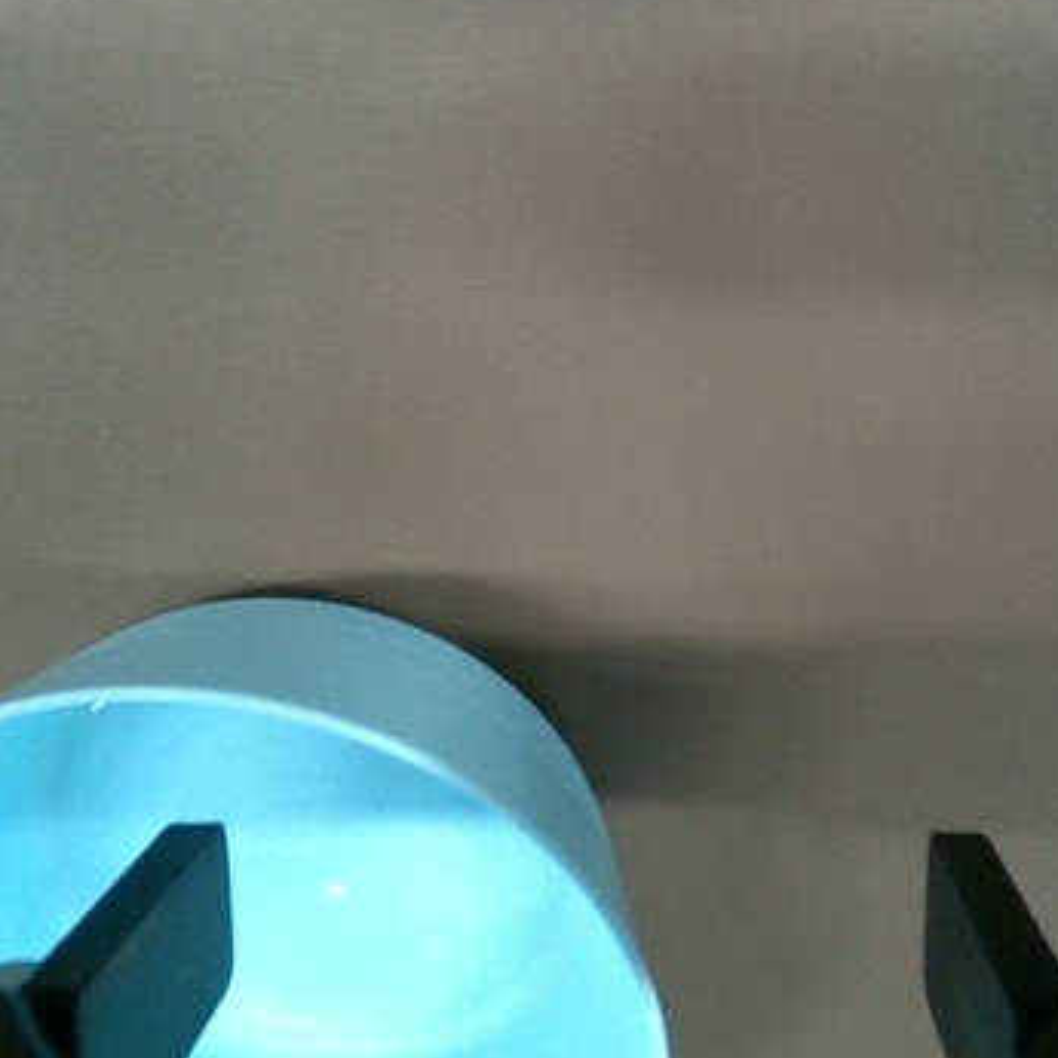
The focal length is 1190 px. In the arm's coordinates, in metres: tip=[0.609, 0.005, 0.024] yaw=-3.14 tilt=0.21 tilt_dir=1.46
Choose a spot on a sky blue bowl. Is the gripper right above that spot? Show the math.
Sky blue bowl: at (437, 989)
Going straight down, the gripper lands at: (593, 821)
Offset right in the picture ≈ -0.029 m
Offset up in the picture ≈ -0.048 m
Picture right, in the arm's axes = (cos(yaw), sin(yaw)) = (cos(-3.14), sin(-3.14)) = (-1.000, -0.002)
Picture up, in the arm's axes = (-sin(yaw), cos(yaw)) = (0.002, -1.000)
Move = offset right × picture right + offset up × picture up = -0.029 × (-1.000, -0.002) + (-0.048) × (0.002, -1.000) = (0.029, 0.048) m
Target = tip + move = (0.609, 0.005) + (0.029, 0.048) = (0.638, 0.053) m
Distance to move = √(0.029² + 0.048²) = 0.056 m
Lined up (within 0.02 m)? 0.056 ≥ 0.02, so no
